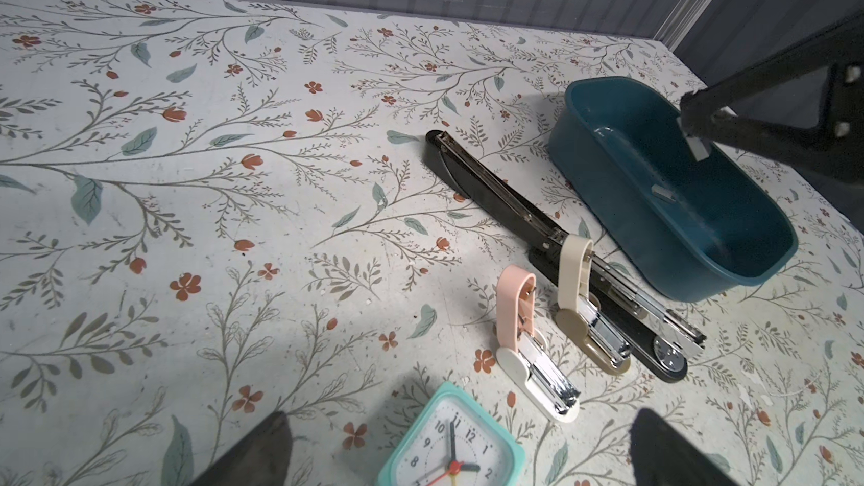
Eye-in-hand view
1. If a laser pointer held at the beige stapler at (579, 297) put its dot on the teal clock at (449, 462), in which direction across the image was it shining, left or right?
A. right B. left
B. left
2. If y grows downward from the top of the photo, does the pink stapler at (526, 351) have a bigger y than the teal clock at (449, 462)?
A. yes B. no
B. no
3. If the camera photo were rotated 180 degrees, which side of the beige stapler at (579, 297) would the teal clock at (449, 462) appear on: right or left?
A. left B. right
B. right
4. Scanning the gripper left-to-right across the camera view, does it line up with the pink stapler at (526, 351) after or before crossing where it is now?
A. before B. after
B. after
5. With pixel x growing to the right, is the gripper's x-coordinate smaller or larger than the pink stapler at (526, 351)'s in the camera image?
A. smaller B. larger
A. smaller
